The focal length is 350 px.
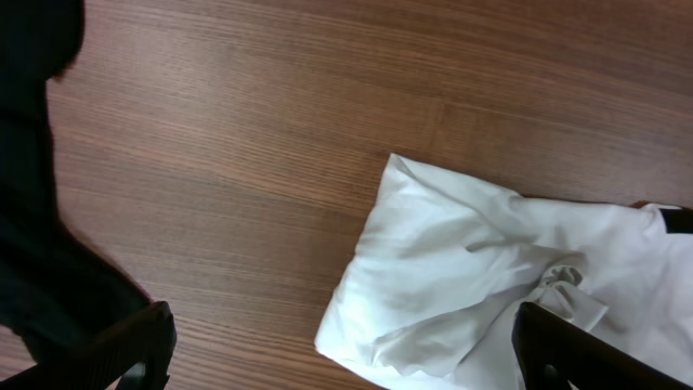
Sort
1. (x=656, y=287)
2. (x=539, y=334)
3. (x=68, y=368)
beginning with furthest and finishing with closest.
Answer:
(x=656, y=287), (x=539, y=334), (x=68, y=368)

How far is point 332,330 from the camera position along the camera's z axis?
11.69 inches

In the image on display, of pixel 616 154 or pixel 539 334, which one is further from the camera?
pixel 616 154

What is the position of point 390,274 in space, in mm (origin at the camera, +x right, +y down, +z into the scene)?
(36, 65, 290)

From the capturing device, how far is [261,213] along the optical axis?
281 millimetres

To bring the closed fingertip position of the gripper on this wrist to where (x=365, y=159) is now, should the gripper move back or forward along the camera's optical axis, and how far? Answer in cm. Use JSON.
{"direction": "forward", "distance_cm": 18.0}

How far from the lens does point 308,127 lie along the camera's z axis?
269mm

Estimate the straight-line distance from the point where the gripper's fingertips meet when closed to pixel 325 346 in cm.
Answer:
22.6

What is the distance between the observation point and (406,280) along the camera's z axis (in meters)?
0.292

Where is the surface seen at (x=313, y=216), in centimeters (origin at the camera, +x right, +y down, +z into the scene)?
(-2.7, 1.6, 28.3)

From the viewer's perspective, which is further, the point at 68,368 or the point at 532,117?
the point at 532,117

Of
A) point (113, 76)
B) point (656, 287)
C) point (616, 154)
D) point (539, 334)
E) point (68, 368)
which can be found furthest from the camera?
point (656, 287)

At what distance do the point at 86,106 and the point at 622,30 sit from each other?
40.9 cm

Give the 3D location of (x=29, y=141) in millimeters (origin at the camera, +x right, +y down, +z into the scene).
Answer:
(-235, -40, 258)

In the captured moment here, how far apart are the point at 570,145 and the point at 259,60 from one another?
25.2 cm

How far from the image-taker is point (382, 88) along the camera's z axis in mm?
266

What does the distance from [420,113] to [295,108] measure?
9.6 cm

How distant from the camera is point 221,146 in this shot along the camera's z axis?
0.886 ft

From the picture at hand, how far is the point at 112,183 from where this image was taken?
27.3 centimetres

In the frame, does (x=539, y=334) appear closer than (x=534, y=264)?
Yes

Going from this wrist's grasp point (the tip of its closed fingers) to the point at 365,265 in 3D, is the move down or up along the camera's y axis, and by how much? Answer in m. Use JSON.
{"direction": "down", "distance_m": 0.024}

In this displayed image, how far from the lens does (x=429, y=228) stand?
288 millimetres

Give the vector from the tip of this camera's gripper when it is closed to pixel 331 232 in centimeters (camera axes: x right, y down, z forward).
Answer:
(-1.1, -0.4, 19.1)

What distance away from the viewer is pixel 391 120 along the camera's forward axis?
0.888ft

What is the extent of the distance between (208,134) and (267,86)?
0.059 meters

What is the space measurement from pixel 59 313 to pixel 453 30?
0.360 m

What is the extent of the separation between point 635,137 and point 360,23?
0.779ft
